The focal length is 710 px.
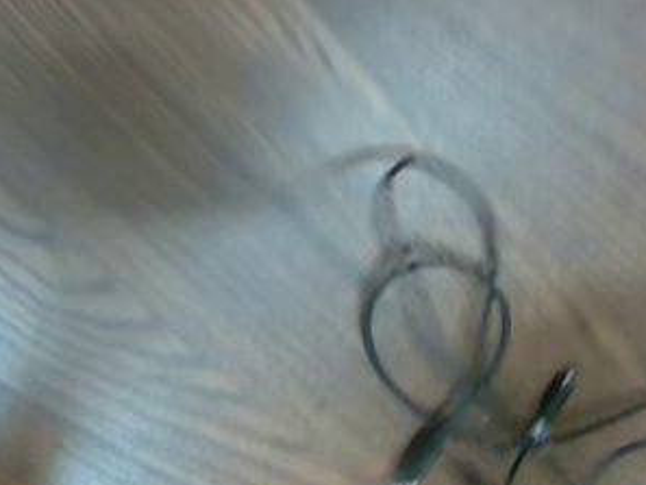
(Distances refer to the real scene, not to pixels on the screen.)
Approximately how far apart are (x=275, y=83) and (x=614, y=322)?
22.6 cm

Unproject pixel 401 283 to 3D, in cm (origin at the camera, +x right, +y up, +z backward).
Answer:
(4.0, -2.2, -37.3)

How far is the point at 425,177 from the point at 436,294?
63 millimetres

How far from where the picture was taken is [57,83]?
0.324m

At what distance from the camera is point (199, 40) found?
330 millimetres

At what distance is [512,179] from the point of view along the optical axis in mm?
368

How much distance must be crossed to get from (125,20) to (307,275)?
15.0 centimetres

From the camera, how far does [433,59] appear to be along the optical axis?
0.348 m

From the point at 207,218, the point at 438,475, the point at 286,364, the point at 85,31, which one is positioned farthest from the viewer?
the point at 438,475

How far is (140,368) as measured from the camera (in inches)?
14.29

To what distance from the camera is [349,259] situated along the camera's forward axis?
36.5 cm

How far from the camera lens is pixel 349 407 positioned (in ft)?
1.265

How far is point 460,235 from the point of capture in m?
0.371

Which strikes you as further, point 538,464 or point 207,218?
point 538,464

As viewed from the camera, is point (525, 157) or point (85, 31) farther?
point (525, 157)

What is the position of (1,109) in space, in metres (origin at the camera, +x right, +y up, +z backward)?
(-0.150, 0.062, -0.323)

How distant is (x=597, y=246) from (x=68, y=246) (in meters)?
0.274

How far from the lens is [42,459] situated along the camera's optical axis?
1.203 feet

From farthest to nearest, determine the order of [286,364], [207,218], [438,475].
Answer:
[438,475]
[286,364]
[207,218]

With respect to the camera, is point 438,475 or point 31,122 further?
point 438,475

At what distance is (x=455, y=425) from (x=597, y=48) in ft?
0.686

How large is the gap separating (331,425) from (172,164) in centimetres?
16.5

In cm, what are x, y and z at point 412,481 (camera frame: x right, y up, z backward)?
(5.1, -13.8, -40.3)
